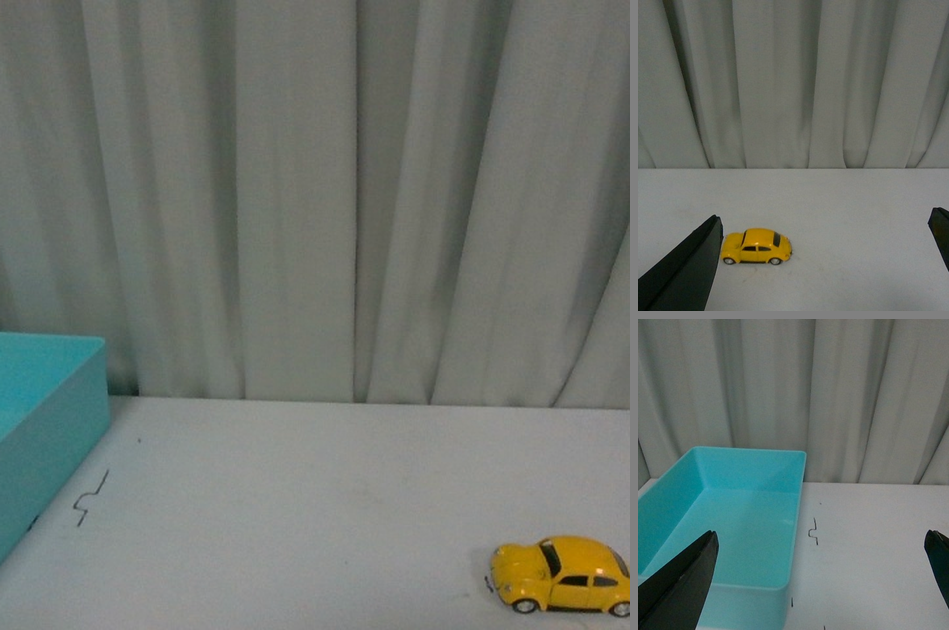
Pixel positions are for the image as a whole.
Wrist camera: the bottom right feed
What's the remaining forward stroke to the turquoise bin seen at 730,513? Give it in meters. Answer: It's 0.326 m.
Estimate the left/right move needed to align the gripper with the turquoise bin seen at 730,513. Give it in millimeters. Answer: 134 mm left or so.
